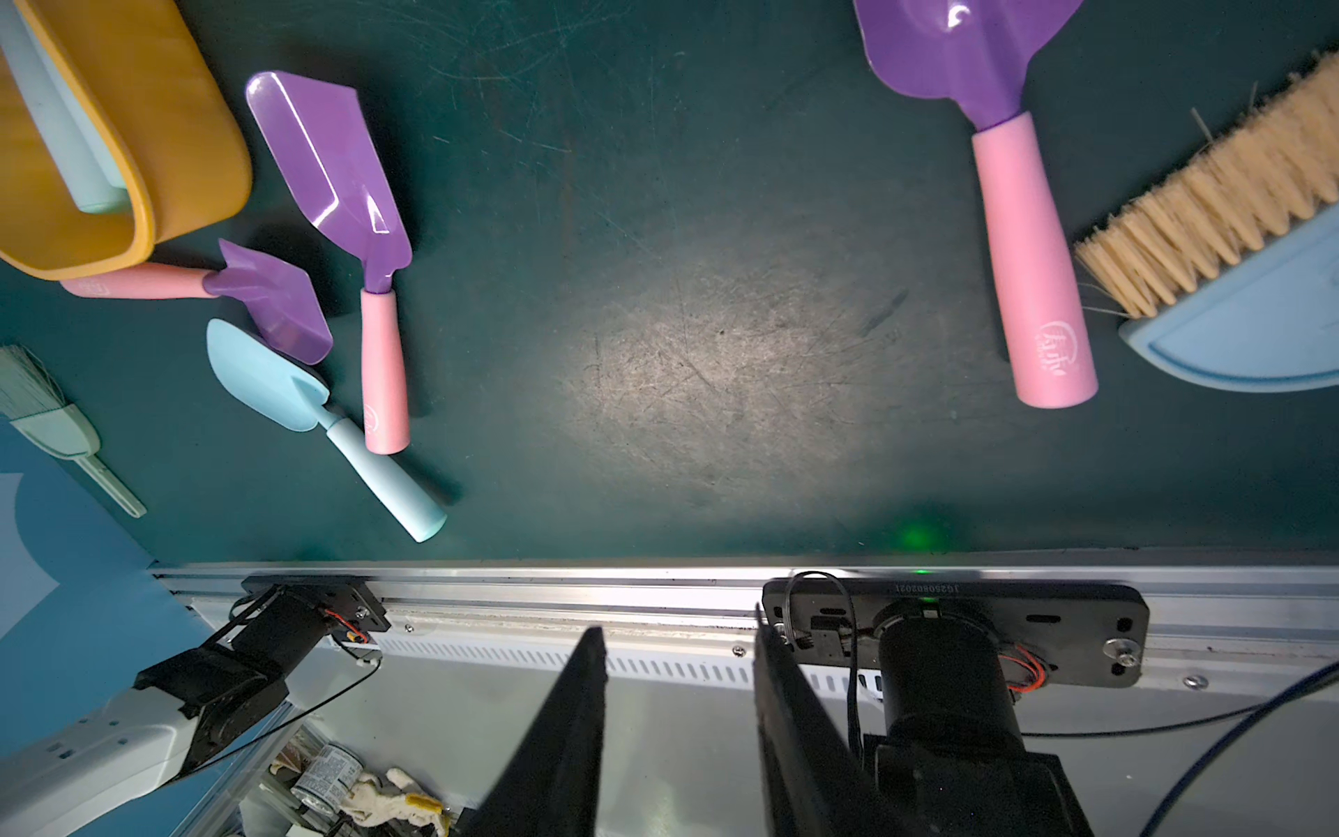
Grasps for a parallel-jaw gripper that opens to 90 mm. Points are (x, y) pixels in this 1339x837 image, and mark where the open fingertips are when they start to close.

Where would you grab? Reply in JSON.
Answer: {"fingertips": [[353, 288], [417, 294]]}

